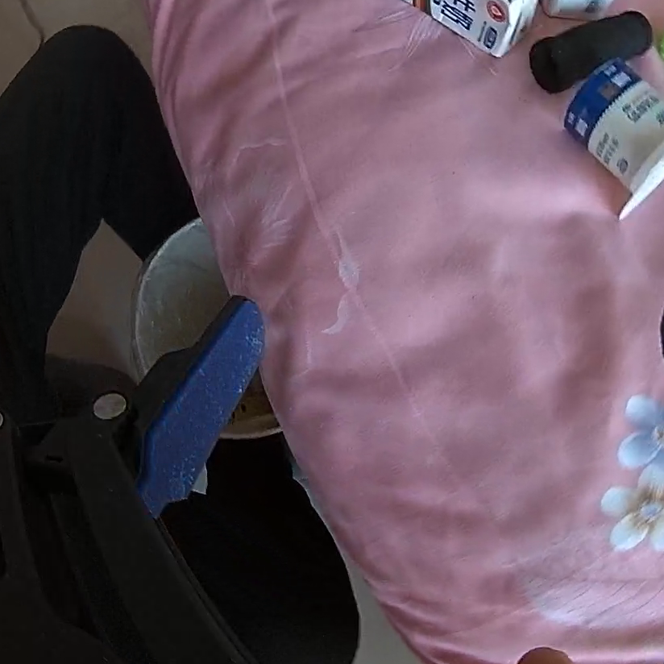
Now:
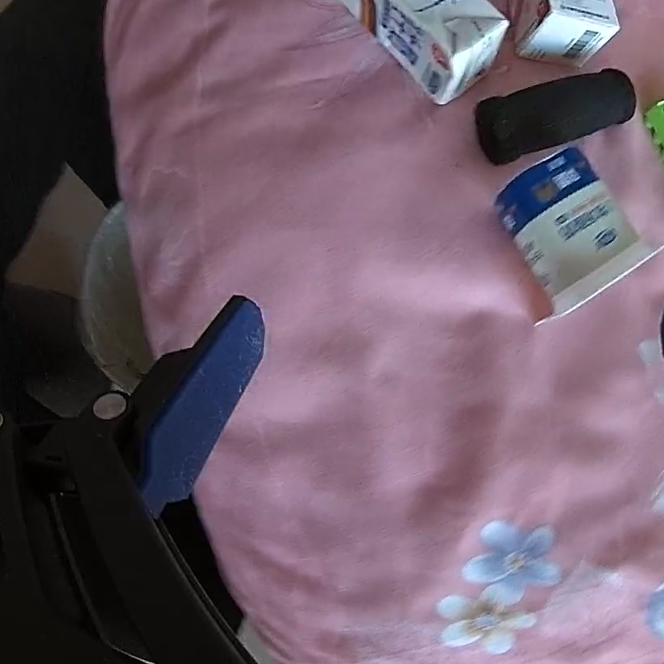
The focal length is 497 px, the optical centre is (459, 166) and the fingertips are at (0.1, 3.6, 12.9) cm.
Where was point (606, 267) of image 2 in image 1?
out of view
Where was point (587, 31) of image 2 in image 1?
out of view
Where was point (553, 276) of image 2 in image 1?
[629, 159]
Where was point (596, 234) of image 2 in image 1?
[656, 115]
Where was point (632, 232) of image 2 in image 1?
out of view
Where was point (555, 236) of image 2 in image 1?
[626, 119]
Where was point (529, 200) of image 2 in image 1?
[596, 100]
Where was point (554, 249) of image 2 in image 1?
[626, 131]
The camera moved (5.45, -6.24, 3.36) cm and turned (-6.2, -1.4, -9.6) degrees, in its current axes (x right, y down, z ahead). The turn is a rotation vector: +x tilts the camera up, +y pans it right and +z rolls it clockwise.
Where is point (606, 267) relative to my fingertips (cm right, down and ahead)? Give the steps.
Same point in image 1: out of view, so can't triangulate
Depth by eye ≈ 19.4 cm
Right of the camera ≈ 6.0 cm
Down from the camera ≈ 4.1 cm
From the fingertips = (right, down, depth) - fingertips = (6.0, 4.1, 19.4) - (0.1, 3.6, 12.9) = (5.9, 0.5, 6.5) cm
Between the fingers? no
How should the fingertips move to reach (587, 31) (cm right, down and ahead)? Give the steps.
Same point in image 1: out of view, so can't triangulate
Depth by eye ≈ 25.4 cm
Right of the camera ≈ 6.8 cm
Down from the camera ≈ -7.3 cm
From the fingertips = (right, down, depth) - fingertips = (6.8, -7.3, 25.4) - (0.1, 3.6, 12.9) = (6.7, -10.9, 12.5) cm
Between the fingers? no
